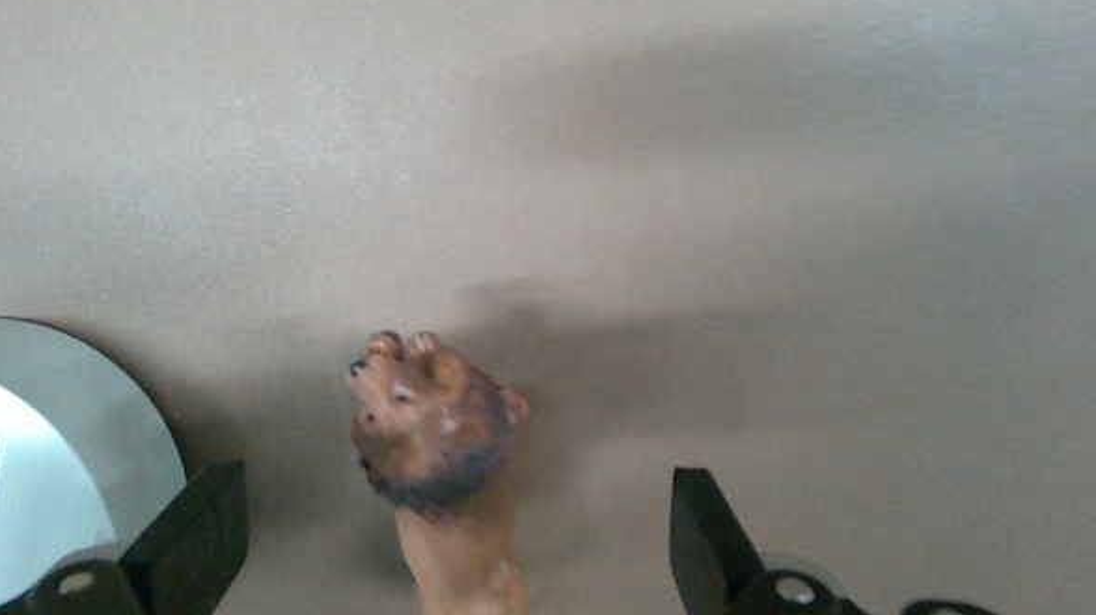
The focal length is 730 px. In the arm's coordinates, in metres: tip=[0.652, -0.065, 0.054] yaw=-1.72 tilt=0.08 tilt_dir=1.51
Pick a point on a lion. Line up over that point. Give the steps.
Lion: pixel (435, 420)
Going straight down, the gripper lands at: (460, 510)
Offset right in the image ≈ -0.003 m
Offset up in the image ≈ 0.026 m
Image right, in the arm's axes = (cos(yaw), sin(yaw)) = (cos(-1.72), sin(-1.72)) = (-0.149, -0.989)
Image up, in the arm's axes = (-sin(yaw), cos(yaw)) = (0.989, -0.149)
Move = offset right × image right + offset up × image up = -0.003 × (-0.149, -0.989) + 0.026 × (0.989, -0.149) = (0.026, -0.001) m
New position = tip + move = (0.652, -0.065) + (0.026, -0.001) = (0.678, -0.066) m
Length of the move = √(0.026² + (-0.001)²) = 0.026 m
Lined up already (within 0.02 m)? 0.026 ≥ 0.02, so no
